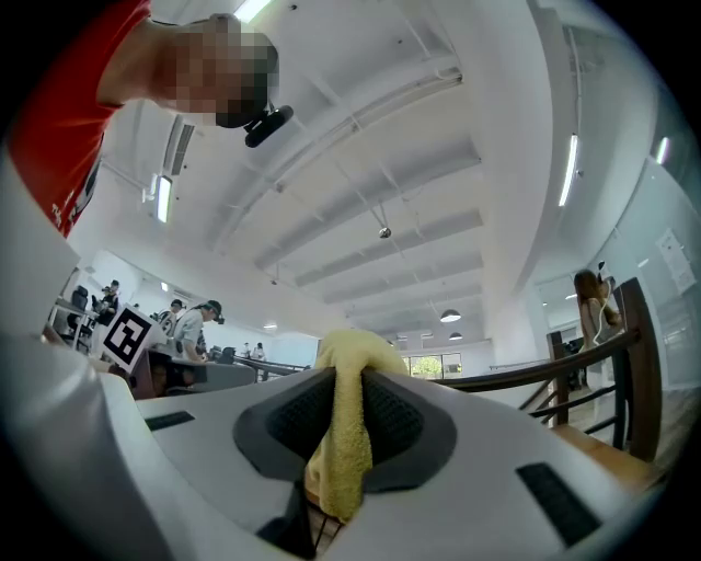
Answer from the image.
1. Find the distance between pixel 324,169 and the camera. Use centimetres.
228.6 centimetres
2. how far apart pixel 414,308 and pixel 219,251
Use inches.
270.7 inches
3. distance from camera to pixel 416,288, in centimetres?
524.7 centimetres
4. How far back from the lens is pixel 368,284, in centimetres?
554.2 centimetres
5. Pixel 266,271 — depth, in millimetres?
4837 millimetres
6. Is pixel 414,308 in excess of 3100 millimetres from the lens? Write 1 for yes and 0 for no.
1
